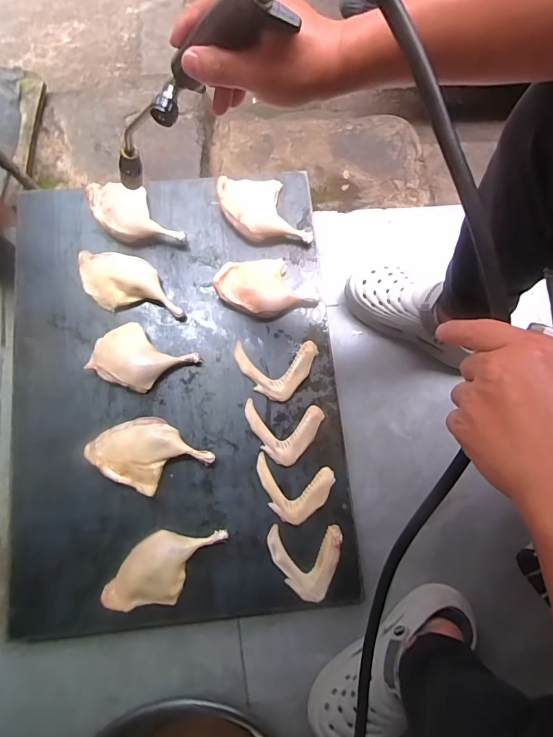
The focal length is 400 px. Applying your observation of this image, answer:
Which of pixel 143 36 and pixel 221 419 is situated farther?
pixel 143 36

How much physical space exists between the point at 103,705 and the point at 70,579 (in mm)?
182

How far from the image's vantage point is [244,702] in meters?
0.558

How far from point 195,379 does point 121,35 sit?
1.588 m

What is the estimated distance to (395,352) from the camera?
70.8cm

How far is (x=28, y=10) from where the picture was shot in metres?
1.500

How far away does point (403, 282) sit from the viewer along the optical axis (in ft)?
2.181

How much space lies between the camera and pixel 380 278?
67.1 centimetres

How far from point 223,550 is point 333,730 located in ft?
0.878

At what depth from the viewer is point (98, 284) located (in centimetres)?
62.4

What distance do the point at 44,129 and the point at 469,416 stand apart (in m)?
1.016

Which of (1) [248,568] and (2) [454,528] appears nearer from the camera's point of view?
(1) [248,568]

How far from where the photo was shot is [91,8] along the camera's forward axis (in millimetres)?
1509

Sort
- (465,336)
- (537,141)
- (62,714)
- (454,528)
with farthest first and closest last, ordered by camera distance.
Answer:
(454,528) → (62,714) → (537,141) → (465,336)

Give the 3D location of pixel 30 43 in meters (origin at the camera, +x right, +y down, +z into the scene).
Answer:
(-0.908, -1.199, 1.469)

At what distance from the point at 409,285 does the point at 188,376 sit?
0.390 meters

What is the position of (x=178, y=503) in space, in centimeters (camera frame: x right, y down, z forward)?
(-14.3, 19.7, 58.3)

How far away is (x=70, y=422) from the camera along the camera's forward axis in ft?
1.997

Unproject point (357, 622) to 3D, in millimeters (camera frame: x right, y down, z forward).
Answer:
(121, 379, 594)

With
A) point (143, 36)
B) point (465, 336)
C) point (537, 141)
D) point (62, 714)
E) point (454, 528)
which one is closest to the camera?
point (465, 336)

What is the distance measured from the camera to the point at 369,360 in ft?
2.306

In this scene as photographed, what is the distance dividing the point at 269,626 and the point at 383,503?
0.253 m

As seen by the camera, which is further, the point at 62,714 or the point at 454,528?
the point at 454,528
